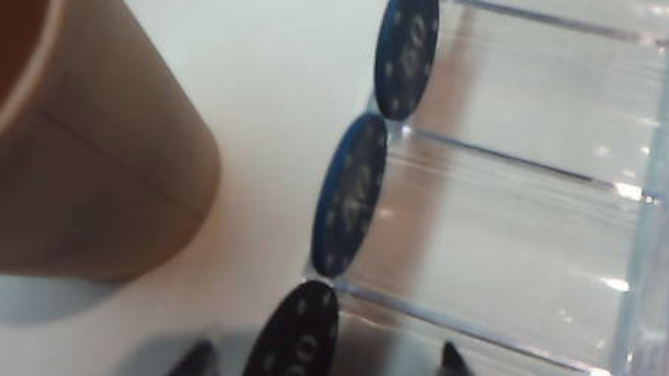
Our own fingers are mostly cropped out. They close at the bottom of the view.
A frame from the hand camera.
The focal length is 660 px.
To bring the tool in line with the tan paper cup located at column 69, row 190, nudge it left.
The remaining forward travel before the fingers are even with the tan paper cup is 26 millimeters.
